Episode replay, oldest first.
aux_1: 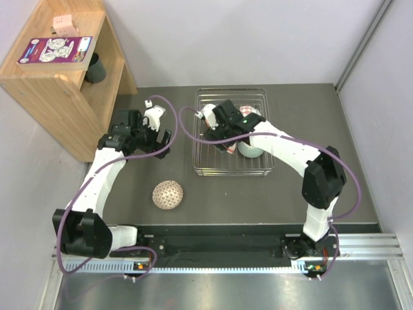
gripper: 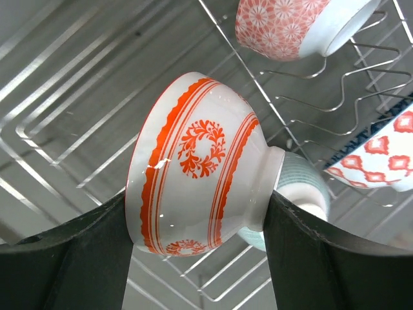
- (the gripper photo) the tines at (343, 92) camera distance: 29 cm
